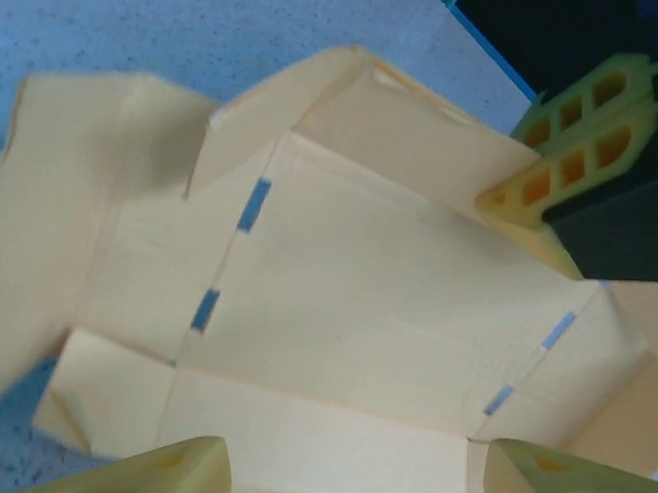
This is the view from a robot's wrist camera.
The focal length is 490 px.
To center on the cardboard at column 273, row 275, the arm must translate left.
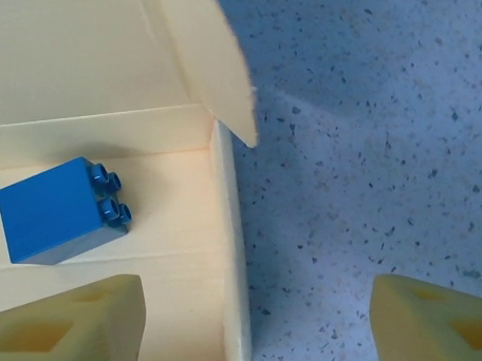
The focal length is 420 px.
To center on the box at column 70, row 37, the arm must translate left.
